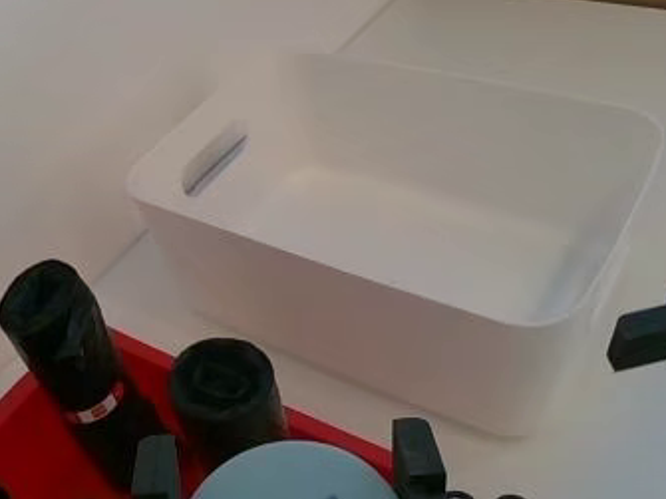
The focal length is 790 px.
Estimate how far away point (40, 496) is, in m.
0.479
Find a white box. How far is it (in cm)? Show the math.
Location: (406, 227)
Opposite edges: (323, 366), (426, 71)
Span in pixels = sqrt((426 - 323)^2 + (366 - 71)^2) = 312 px
Actual span: about 21.7 cm
Depth = focal length * actual span / span in pixels = 790 * 21.7 / 312 = 54.9 cm
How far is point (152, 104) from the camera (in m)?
0.628
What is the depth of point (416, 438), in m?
0.175
